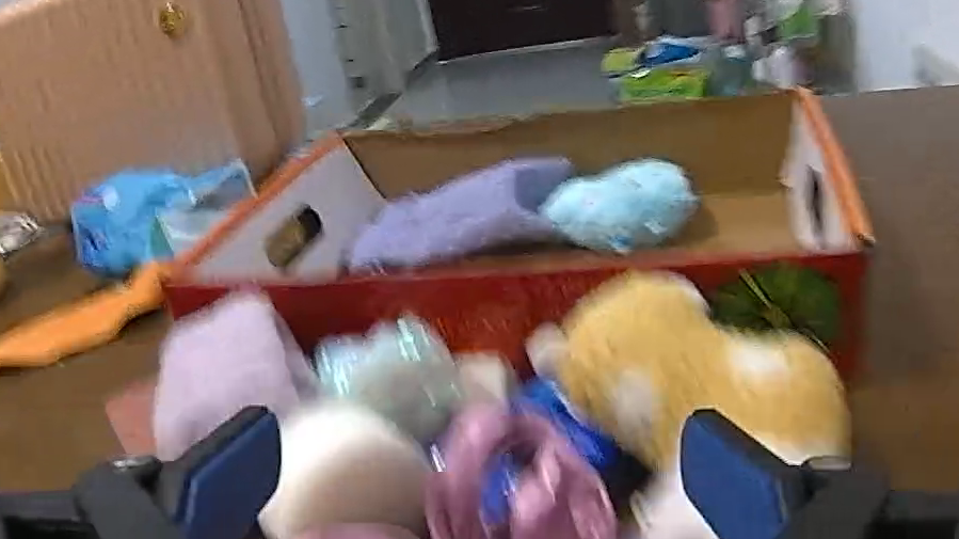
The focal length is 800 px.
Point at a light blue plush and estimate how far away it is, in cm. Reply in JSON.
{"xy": [621, 202], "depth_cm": 45.0}
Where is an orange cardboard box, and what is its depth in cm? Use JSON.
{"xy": [514, 292], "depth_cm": 32.1}
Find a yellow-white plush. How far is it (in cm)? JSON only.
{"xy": [696, 362], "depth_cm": 24.7}
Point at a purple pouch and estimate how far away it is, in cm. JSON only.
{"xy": [461, 207], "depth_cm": 49.0}
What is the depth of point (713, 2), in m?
2.65
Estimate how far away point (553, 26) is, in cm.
475.8
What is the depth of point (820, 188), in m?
0.38
